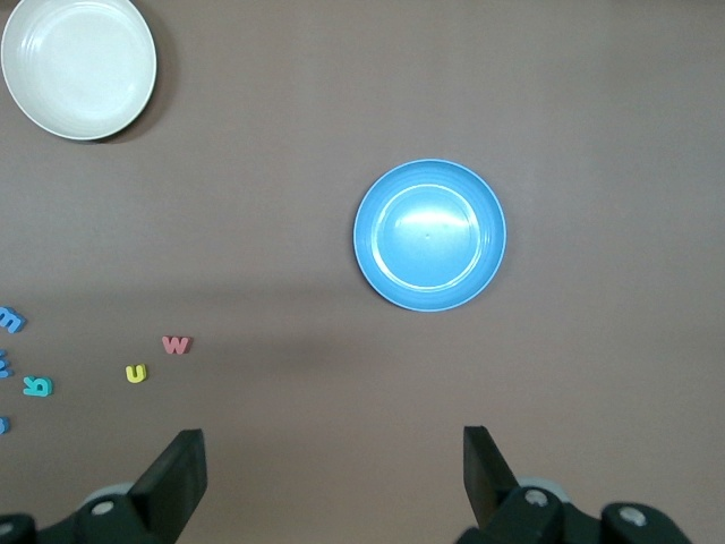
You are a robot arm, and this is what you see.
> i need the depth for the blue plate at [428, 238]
About 58.5 centimeters.
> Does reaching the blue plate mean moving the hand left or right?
From what I can see, right.
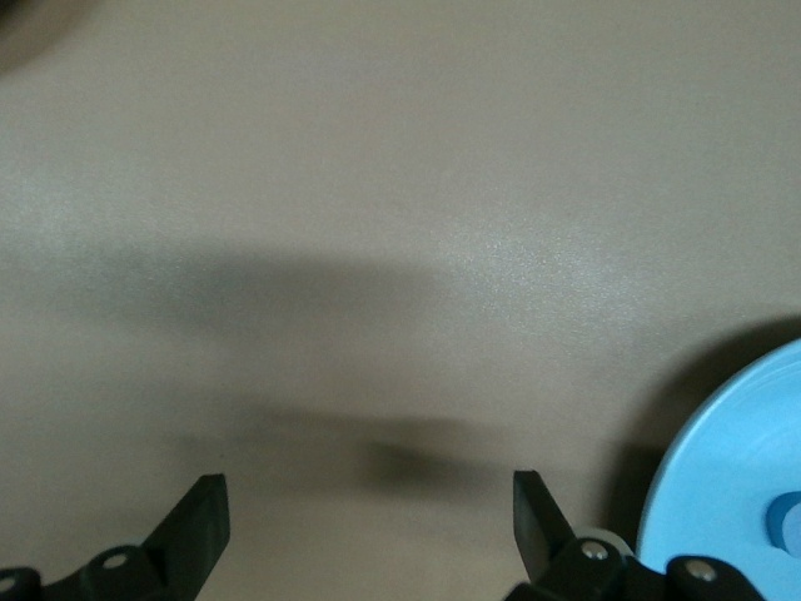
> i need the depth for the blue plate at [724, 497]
About 19.4 centimeters.
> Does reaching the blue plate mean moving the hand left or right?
From what I can see, right.
